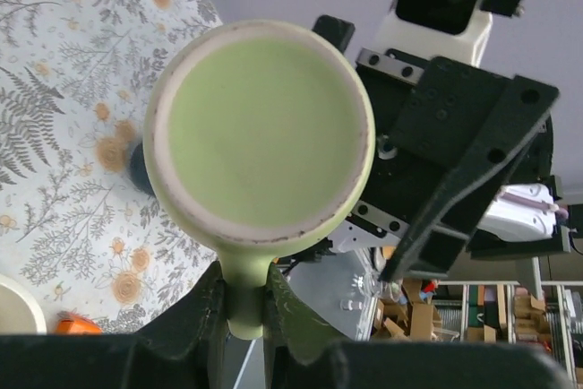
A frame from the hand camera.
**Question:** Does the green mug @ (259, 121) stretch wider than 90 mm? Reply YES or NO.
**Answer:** NO

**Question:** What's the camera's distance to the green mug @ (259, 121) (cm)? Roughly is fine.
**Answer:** It's about 10 cm away.

